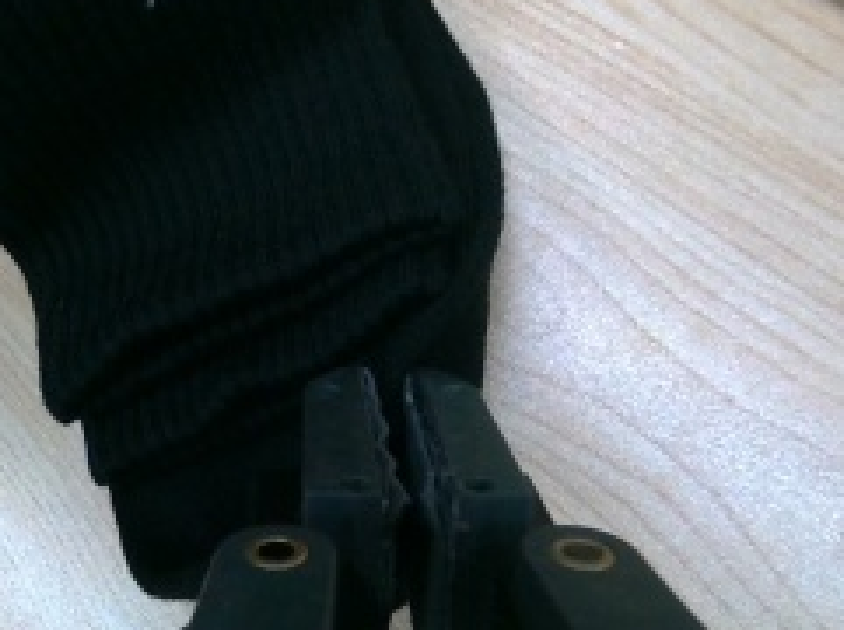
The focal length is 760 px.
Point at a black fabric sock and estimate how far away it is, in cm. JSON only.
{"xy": [201, 127], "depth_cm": 11.3}
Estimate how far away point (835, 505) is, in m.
0.112
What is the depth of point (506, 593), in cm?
7.4
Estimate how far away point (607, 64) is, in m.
0.131
